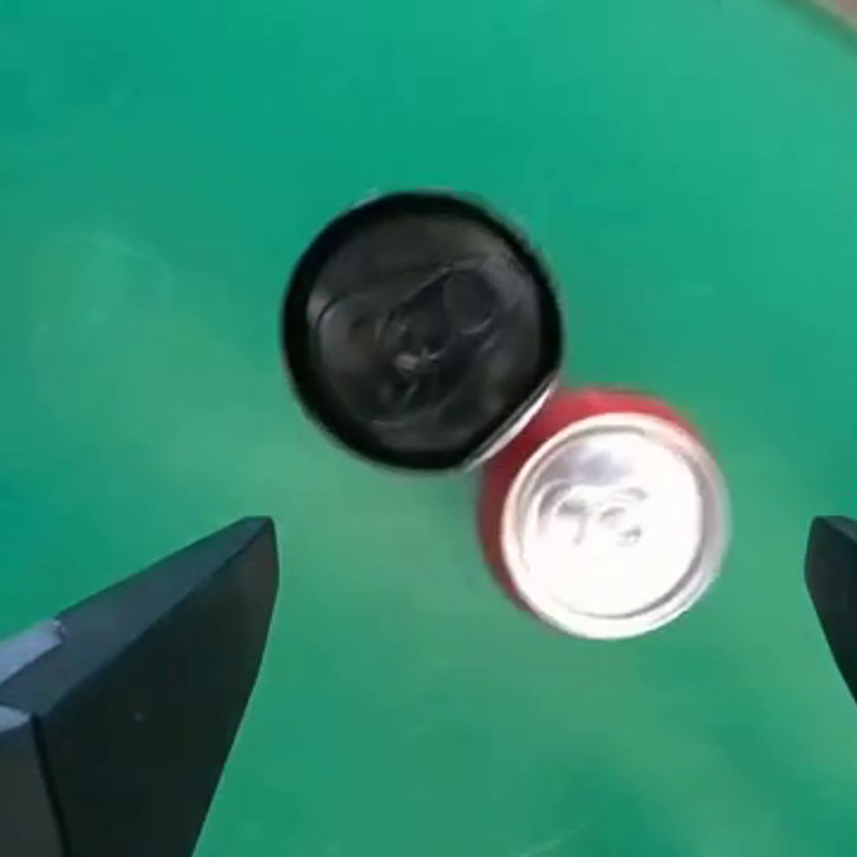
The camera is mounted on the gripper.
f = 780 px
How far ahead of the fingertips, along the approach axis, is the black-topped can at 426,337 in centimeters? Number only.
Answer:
5.8
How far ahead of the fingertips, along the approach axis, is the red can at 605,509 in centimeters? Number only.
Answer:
7.5
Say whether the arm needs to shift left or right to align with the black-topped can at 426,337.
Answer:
left
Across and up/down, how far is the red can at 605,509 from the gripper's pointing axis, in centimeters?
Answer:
right by 1.8 / down by 2.9
